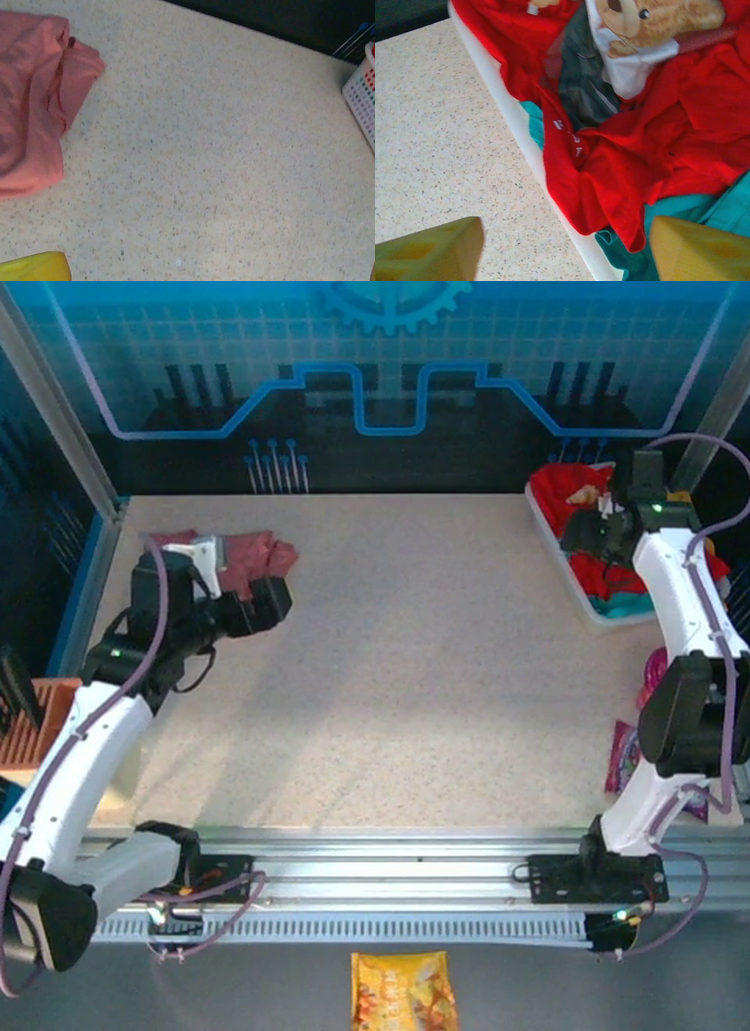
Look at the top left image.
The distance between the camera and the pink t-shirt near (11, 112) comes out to 0.293 m.
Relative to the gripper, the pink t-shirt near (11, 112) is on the left.
